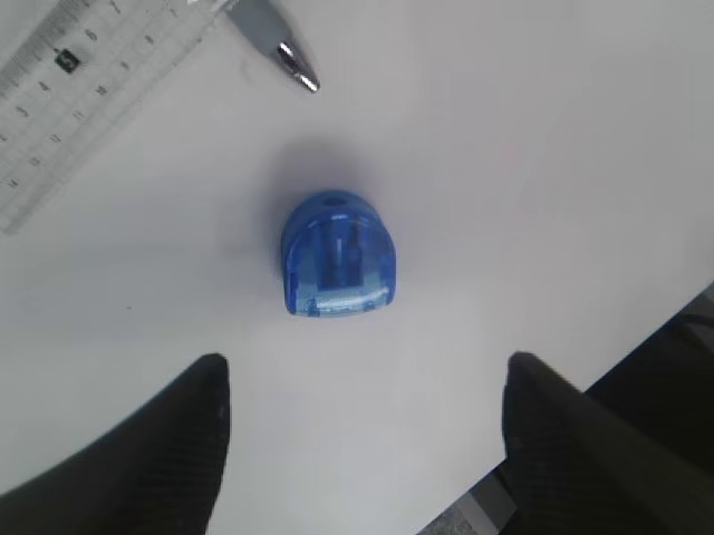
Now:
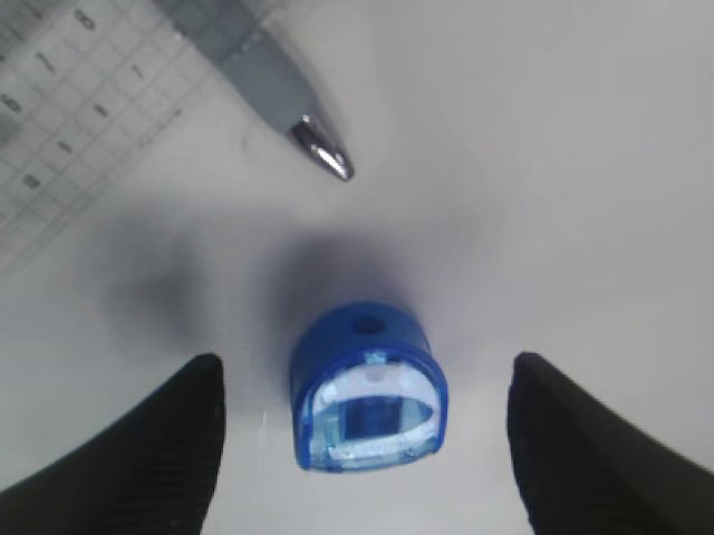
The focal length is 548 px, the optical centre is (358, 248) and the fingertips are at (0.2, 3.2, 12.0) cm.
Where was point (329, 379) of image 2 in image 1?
[306, 237]
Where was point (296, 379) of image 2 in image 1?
[283, 247]
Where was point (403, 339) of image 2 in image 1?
[360, 209]
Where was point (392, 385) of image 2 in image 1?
[353, 244]
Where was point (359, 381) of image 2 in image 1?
[328, 240]
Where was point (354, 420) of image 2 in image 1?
[327, 275]
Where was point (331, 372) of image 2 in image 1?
[307, 231]
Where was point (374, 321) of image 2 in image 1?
[339, 199]
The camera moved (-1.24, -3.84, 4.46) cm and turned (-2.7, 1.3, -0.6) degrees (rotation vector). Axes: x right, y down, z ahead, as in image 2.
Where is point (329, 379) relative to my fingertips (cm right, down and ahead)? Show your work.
Same point in image 1: (306, 237)
Lens distortion: small
Without the rotation = (306, 237) rotated by (2.7, -1.3, 0.6) degrees = (294, 210)
Shift in y = 210 - 379 = -169 px
Pixels from centre = 210 - 248 = -38 px
Depth = (focal length · move down - pixels from centre · move ahead) / shift = (548 · (-3.84) - (-38) · 4.46) / (-169) = (-2104.32 - (-169.48)) / (-169) = -1934.84 / (-169) = 11.4 cm
Right of the camera = (x - centre x) · depth / focal length = (329 - 358) · 11.4 / 548 = -0.6 cm
Down from the camera = (y - centre y) · depth / focal length = (379 - 248) · 11.4 / 548 = 2.7 cm
Offset = (right, down, depth) - fingertips = (-0.6, 2.7, 11.4) - (0.2, 3.2, 12.0) = (-0.8, -0.5, -0.6) cm
Between the fingers? yes
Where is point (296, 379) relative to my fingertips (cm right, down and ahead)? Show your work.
Same point in image 1: (283, 247)
Lens distortion: small
Without the rotation = (283, 247) rotated by (2.7, -1.3, 0.6) degrees = (270, 220)
Shift in y = 220 - 379 = -159 px
Pixels from centre = 220 - 248 = -28 px
Depth = (focal length · move down - pixels from centre · move ahead) / shift = (548 · (-3.84) - (-28) · 4.46) / (-159) = (-2104.32 - (-124.88)) / (-159) = -1979.44 / (-159) = 12.4 cm
Right of the camera = (x - centre x) · depth / focal length = (296 - 358) · 12.4 / 548 = -1.4 cm
Down from the camera = (y - centre y) · depth / focal length = (379 - 248) · 12.4 / 548 = 3.0 cm
Offset = (right, down, depth) - fingertips = (-1.4, 3.0, 12.4) - (0.2, 3.2, 12.0) = (-1.6, -0.2, 0.4) cm
Between the fingers? yes
